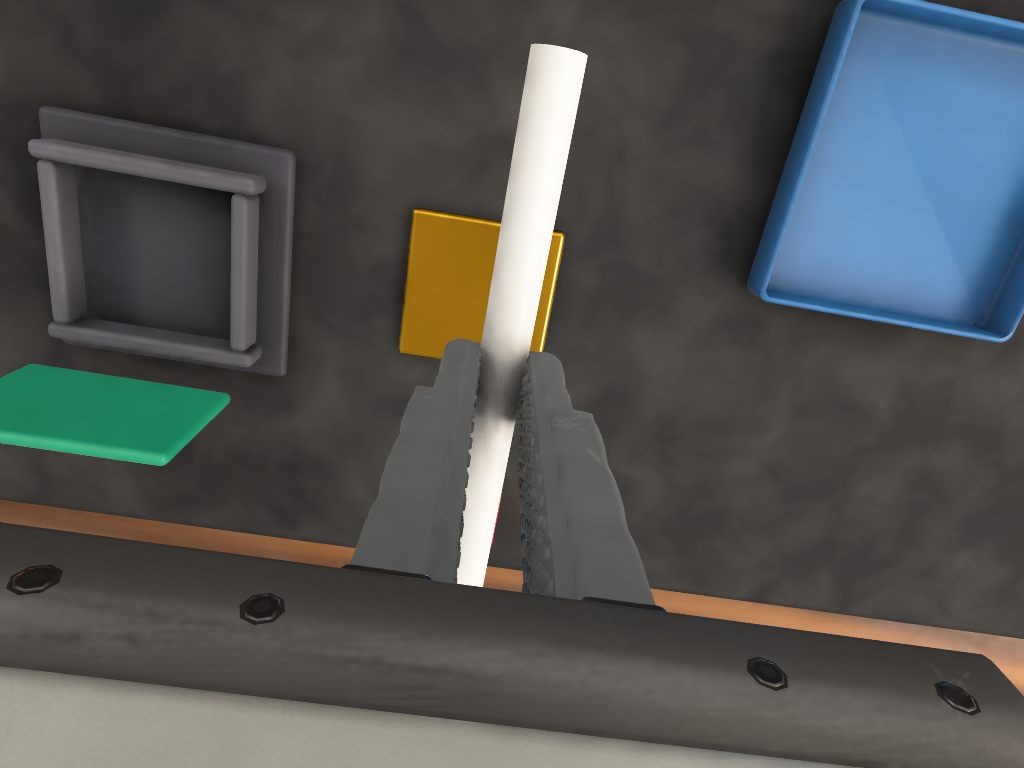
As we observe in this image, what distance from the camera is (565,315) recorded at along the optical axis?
1.119 ft

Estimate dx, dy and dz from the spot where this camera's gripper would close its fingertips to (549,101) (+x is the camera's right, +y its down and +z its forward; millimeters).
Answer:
(15, -75, -41)

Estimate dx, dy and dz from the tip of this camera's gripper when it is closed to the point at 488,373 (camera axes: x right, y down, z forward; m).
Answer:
(-0.003, -0.002, -0.011)

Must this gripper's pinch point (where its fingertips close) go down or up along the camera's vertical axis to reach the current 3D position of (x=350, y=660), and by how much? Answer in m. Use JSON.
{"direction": "down", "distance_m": 0.030}

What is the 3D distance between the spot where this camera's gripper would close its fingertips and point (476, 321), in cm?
13.2

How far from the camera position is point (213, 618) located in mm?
66

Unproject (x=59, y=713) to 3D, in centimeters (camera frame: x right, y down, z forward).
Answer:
(-3.9, 2.8, 5.3)

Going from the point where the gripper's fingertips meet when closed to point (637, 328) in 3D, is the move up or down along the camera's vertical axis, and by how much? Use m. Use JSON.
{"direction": "up", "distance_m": 0.029}

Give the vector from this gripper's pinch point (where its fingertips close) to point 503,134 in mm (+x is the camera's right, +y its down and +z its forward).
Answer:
(0, -122, 98)

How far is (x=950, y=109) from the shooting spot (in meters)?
0.301

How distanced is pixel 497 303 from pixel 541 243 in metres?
0.023

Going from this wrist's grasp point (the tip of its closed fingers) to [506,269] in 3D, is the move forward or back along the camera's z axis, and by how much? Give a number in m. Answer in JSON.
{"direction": "back", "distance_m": 0.023}

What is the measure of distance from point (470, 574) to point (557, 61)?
16.9cm

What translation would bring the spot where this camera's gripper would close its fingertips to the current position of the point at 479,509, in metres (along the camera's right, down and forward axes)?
(-0.007, 0.045, 0.007)

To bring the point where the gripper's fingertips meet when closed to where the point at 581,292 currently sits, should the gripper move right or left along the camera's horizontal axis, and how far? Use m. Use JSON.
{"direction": "right", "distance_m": 0.042}

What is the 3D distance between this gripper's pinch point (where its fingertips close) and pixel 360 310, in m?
0.157

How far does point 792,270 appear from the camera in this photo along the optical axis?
1.083 feet

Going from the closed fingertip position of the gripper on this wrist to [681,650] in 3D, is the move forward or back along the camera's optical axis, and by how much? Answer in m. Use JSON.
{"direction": "back", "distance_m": 0.135}

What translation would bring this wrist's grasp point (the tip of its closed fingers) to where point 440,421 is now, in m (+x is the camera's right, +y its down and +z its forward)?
(-0.012, 0.010, -0.066)
